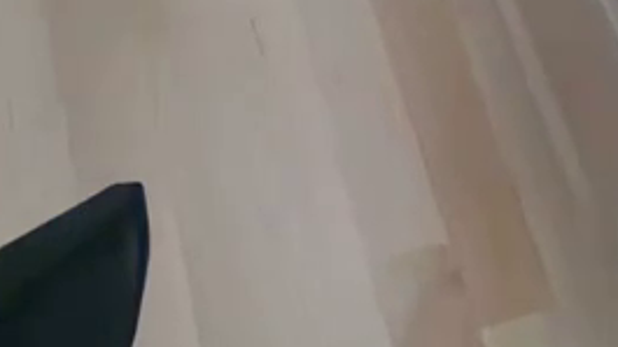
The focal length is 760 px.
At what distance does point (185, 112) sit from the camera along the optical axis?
1.372 ft

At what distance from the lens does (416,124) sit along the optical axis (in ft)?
1.432

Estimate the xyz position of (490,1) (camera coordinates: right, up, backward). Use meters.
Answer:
(0.115, 0.109, -0.472)

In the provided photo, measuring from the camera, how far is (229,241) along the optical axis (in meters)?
0.400

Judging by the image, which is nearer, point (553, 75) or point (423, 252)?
point (423, 252)

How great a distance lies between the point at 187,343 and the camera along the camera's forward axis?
14.98 inches

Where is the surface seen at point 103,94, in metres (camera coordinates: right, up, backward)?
(-0.112, 0.044, -0.415)

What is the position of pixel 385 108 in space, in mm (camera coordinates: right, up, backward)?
(44, 38, -437)

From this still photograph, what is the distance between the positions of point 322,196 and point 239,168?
0.157 feet

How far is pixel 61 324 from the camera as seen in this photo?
79 mm

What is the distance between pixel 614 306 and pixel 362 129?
0.168m

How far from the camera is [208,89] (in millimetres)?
425

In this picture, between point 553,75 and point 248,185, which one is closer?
point 248,185

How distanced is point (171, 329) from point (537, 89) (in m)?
0.253

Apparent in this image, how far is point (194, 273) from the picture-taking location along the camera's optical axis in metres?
0.392

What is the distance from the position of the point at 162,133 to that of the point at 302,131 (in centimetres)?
7.7

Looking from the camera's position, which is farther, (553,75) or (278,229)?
(553,75)

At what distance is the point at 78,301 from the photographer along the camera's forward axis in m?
0.082

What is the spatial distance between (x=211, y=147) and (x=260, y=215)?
0.151 ft

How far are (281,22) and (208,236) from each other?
5.33 inches

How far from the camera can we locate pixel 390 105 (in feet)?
1.436
